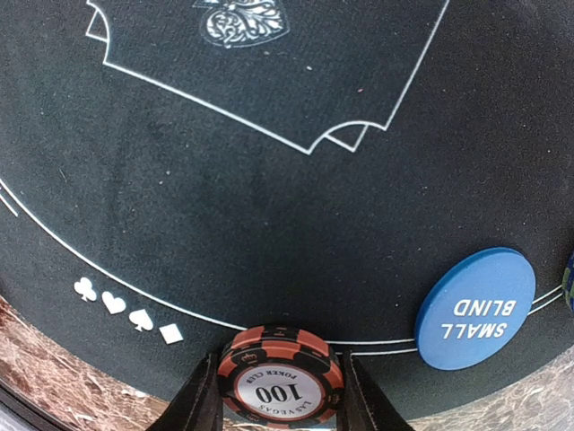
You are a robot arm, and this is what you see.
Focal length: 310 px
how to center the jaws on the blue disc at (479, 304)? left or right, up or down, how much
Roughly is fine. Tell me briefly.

The move is 6 centimeters right and 3 centimeters up.

